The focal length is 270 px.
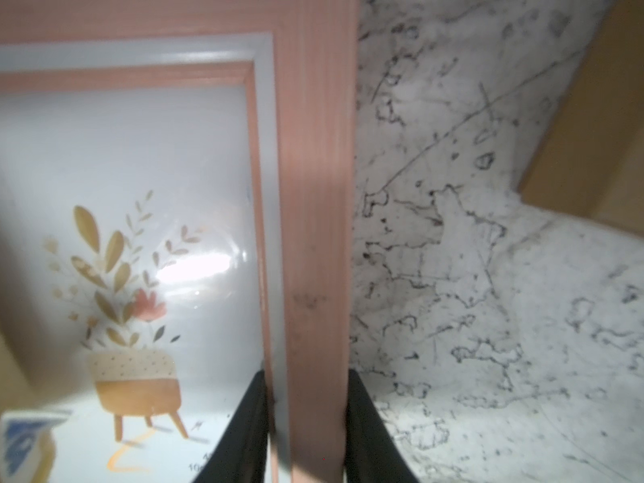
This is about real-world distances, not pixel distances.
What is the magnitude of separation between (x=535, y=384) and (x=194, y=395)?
0.113 meters

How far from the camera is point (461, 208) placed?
78mm

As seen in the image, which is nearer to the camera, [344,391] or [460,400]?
[344,391]

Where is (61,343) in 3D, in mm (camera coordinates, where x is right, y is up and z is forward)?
(-81, -30, 80)

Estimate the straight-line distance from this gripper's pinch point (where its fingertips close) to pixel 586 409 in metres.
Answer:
0.094

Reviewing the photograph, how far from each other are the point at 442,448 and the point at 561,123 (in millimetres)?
104

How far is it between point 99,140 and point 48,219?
0.027 m

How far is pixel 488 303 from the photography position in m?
0.086

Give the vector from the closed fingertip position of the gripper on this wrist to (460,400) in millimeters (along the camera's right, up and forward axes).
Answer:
(52, -2, 1)

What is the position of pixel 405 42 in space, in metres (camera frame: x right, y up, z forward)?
(0.020, 0.045, 0.066)

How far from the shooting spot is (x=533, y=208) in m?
0.078

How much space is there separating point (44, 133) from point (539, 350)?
152mm

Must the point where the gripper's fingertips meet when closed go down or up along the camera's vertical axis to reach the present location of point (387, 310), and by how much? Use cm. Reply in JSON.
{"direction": "up", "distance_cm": 2.9}

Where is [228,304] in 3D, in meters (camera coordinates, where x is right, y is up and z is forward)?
(-0.028, -0.017, 0.078)

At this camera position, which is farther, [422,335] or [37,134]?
[422,335]

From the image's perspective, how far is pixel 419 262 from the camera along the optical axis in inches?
3.24

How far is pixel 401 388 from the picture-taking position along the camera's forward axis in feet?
0.310

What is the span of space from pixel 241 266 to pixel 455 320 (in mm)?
67

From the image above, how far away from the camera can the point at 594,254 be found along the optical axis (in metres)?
0.082

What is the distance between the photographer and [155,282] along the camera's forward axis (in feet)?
0.248

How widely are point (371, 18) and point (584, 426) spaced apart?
14.0 centimetres

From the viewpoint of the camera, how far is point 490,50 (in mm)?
67

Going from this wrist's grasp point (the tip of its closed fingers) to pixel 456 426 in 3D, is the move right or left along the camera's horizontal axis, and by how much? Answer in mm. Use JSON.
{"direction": "right", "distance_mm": 52}

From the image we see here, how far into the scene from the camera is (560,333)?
89 millimetres
